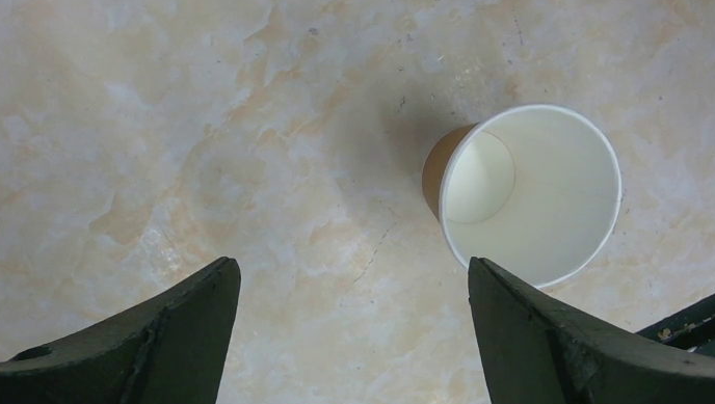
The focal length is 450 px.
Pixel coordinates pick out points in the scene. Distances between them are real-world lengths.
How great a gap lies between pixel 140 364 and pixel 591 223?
0.694 ft

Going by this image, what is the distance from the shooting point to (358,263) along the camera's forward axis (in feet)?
0.988

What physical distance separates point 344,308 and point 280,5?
0.646ft

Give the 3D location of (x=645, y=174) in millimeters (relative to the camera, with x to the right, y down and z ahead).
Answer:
(200, -19, 312)

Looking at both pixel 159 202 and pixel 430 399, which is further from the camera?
pixel 430 399

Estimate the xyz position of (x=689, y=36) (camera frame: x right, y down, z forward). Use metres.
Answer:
(0.218, -0.109, 0.297)

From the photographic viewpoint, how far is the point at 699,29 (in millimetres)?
297

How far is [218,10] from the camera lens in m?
0.263

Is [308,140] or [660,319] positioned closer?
[308,140]

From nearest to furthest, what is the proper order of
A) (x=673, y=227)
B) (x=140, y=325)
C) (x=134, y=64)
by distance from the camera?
(x=140, y=325), (x=134, y=64), (x=673, y=227)

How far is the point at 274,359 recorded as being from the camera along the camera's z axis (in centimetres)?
30.7

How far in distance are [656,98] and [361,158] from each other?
0.203 m

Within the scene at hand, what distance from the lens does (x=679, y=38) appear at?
0.974 feet

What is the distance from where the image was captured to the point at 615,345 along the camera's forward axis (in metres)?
0.077

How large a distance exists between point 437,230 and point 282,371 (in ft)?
0.477

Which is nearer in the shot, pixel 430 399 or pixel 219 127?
pixel 219 127

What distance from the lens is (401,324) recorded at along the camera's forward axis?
313 mm

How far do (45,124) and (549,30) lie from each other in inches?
12.39

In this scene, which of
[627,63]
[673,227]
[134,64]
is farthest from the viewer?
[673,227]

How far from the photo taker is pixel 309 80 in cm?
27.6

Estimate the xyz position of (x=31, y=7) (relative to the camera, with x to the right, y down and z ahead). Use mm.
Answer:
(-185, -110, 252)

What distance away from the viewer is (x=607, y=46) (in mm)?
293

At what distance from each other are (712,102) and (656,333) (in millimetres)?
174
